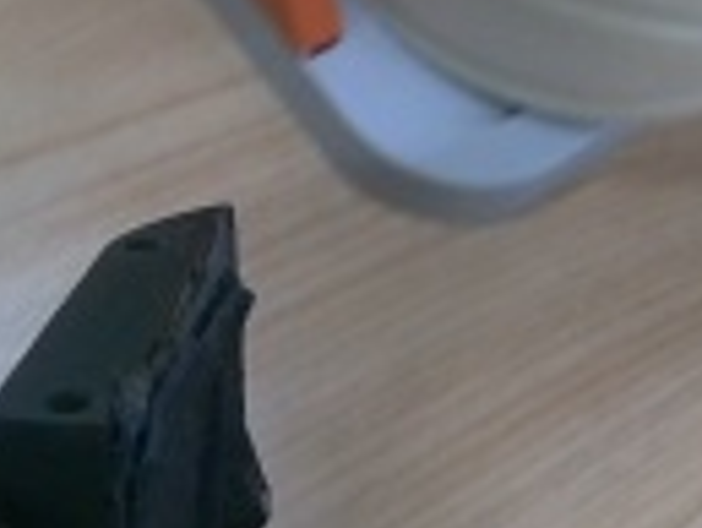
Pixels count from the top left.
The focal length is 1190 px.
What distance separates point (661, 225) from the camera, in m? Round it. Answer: approximately 0.17 m
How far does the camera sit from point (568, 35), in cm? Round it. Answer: approximately 14 cm
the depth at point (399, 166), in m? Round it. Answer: approximately 0.16 m
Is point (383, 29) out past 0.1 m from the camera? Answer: yes
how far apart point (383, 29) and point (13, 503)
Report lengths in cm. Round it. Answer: approximately 10 cm
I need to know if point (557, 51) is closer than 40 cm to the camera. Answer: yes
